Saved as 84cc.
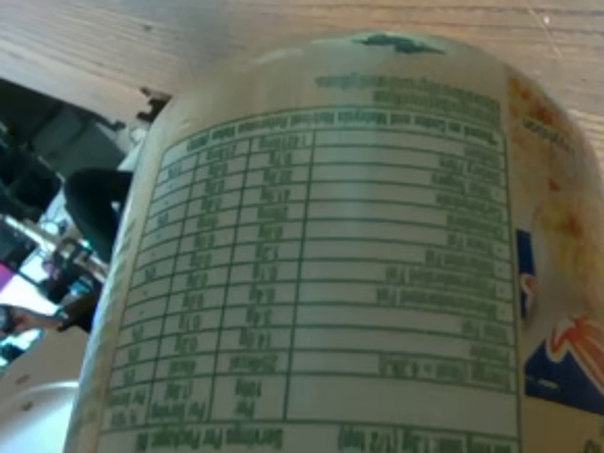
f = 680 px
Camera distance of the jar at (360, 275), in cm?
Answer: 6.9 centimeters.
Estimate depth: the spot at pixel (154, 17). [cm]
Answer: 38.6 centimeters.
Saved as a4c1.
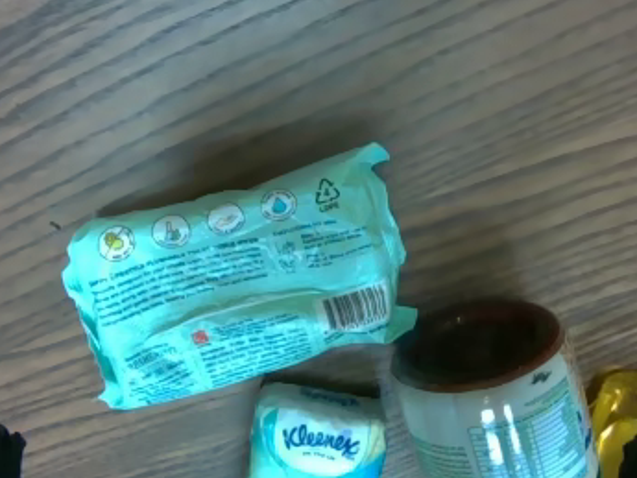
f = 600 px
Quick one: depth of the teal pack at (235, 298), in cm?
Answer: 21.9 centimeters.
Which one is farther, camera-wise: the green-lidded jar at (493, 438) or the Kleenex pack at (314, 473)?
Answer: The Kleenex pack.
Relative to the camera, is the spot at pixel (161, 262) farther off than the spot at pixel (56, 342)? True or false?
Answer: False.
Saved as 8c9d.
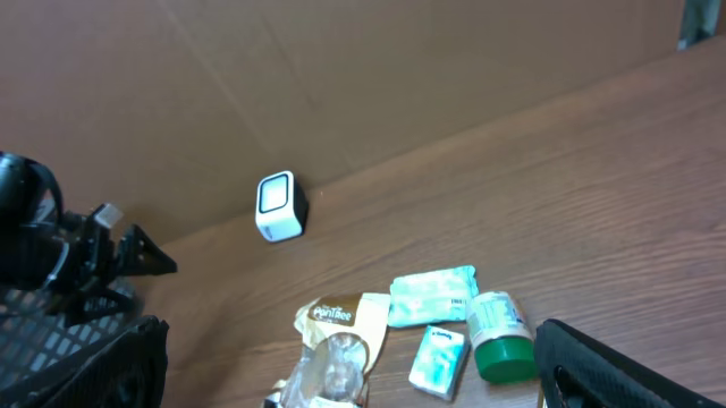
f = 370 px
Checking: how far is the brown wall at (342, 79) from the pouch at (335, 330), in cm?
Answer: 44.9 centimeters.
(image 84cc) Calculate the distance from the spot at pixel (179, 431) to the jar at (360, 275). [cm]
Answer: 2.4 centimeters.
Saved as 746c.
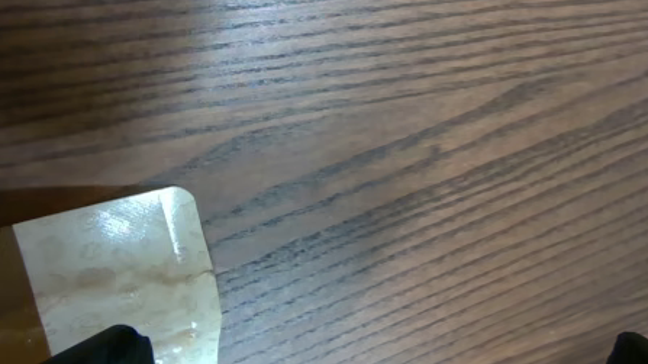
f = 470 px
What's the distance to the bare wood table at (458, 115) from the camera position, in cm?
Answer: 16.2 centimeters.
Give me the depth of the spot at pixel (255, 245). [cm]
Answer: 15.7 centimeters.
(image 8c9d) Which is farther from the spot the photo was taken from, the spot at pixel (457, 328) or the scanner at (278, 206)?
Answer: The scanner at (278, 206).
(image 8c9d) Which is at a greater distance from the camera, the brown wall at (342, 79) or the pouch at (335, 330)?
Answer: The brown wall.
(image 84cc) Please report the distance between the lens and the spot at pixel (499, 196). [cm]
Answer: 7.6 centimeters.
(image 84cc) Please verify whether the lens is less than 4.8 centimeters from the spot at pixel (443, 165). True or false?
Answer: False.
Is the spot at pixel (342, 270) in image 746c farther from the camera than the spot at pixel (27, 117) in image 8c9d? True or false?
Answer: False.
